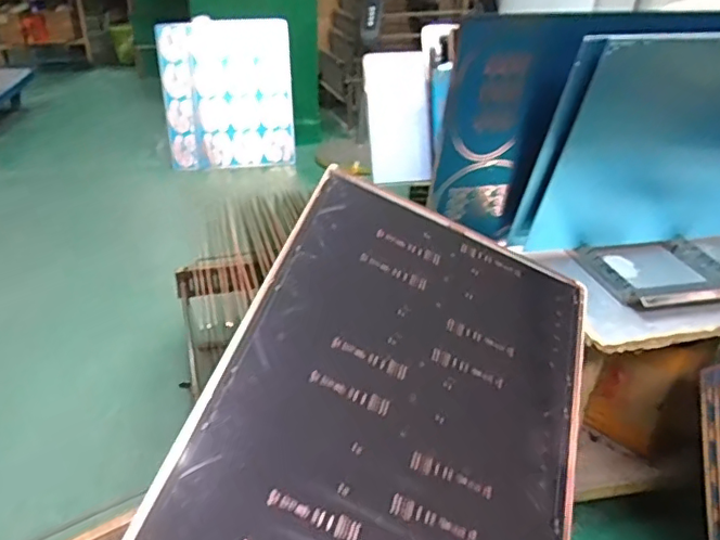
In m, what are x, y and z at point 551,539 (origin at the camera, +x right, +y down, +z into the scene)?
(0.119, 0.168, 0.380)

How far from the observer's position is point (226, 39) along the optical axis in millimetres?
2209

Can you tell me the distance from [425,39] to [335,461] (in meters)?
0.909

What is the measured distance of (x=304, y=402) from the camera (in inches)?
14.92

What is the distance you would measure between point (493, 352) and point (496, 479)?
0.092 metres

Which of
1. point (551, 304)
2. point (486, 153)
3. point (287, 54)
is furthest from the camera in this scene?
point (287, 54)

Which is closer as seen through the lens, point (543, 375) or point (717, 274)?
point (543, 375)

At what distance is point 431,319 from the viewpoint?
44.8 centimetres

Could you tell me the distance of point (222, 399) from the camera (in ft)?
1.194

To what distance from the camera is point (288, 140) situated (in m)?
2.367

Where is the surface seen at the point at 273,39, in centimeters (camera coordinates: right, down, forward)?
(-31.8, -84.9, 221.5)

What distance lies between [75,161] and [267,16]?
93.9cm

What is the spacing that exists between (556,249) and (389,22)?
210.2cm

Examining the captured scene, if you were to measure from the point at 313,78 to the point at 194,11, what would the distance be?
504 millimetres

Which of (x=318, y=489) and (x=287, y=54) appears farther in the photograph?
(x=287, y=54)

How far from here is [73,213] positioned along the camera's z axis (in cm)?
194.0

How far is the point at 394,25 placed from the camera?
2.740m

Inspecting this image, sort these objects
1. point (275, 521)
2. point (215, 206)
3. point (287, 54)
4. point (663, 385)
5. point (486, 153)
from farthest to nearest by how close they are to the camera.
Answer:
point (287, 54) > point (215, 206) > point (663, 385) > point (486, 153) > point (275, 521)

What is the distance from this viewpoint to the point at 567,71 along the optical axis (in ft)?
2.330

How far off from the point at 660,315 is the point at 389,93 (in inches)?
23.03

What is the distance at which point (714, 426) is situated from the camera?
2.721 ft

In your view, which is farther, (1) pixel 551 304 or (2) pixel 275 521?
(1) pixel 551 304

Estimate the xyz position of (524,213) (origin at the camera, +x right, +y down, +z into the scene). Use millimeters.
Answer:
(235, -82, 875)
